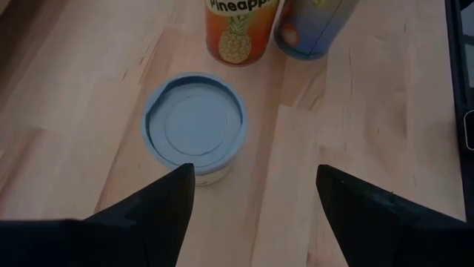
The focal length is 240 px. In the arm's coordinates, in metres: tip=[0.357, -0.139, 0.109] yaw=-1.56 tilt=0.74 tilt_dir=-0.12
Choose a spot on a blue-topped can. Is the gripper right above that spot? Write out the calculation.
Blue-topped can: at (196, 123)
Going straight down, the gripper lands at: (235, 204)
Offset right in the image: about -0.034 m
Offset up in the image: about 0.042 m
Image right, in the arm's axes = (cos(yaw), sin(yaw)) = (cos(-1.56), sin(-1.56)) = (0.011, -1.000)
Image up, in the arm's axes = (-sin(yaw), cos(yaw)) = (1.000, 0.011)
Move = offset right * image right + offset up * image up = -0.034 * (0.011, -1.000) + 0.042 * (1.000, 0.011) = (0.042, 0.034) m
Goal = tip + move = (0.357, -0.139) + (0.042, 0.034) = (0.399, -0.105) m
Length of the move = sqrt(0.042^2 + 0.034^2) = 0.054 m
Lined up (within 0.02 m)? 0.054 >= 0.02, so no
